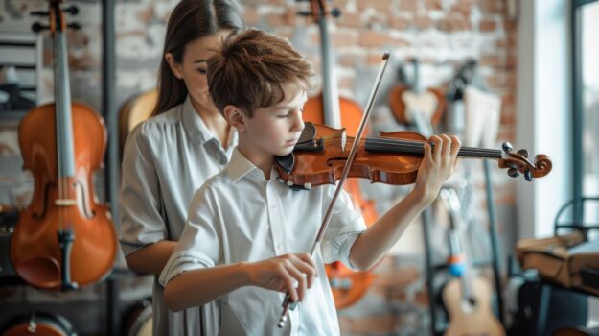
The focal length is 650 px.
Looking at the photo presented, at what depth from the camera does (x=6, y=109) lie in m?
2.71

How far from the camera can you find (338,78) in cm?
327

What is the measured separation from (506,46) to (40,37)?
7.73 feet

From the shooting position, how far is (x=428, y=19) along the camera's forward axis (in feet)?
11.1

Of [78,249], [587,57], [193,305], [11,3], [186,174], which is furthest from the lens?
[587,57]

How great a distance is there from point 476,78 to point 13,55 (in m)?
2.23

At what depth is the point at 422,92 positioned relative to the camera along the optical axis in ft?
10.7

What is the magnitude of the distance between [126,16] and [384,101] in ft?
4.35

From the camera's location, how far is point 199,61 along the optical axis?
1.49 m

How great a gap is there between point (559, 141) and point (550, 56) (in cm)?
45

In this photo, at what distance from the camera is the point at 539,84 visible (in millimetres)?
3385

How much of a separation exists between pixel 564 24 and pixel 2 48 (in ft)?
8.90

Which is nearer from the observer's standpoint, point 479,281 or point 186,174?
point 186,174

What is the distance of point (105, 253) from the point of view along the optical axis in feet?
7.96

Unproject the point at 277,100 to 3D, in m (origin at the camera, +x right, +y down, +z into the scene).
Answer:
(-0.04, -0.12, 1.20)

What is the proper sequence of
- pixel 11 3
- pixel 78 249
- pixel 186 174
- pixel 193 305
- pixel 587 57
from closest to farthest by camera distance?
pixel 193 305 → pixel 186 174 → pixel 78 249 → pixel 11 3 → pixel 587 57

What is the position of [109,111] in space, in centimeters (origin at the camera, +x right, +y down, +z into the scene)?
(-80, -24, 275)

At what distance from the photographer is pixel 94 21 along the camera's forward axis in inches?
114

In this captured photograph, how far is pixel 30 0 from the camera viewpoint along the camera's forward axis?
2803mm

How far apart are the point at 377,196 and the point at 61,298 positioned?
1.58 m

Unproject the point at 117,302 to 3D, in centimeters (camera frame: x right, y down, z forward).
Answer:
(-79, 58, 280)

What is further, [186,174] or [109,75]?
[109,75]

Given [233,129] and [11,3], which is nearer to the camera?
[233,129]
